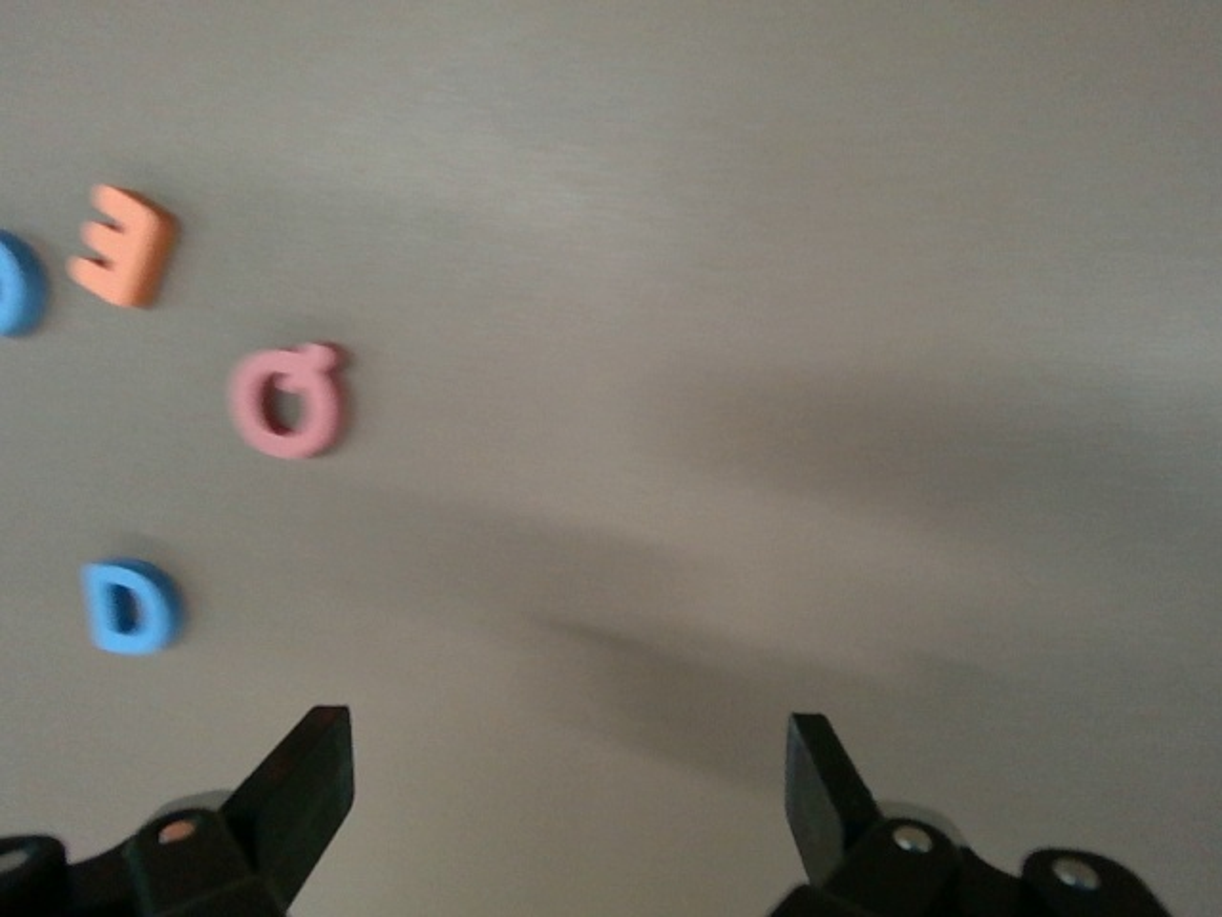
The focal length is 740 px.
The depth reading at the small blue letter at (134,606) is 250 millimetres.
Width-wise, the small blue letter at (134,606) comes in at 32 millimetres.
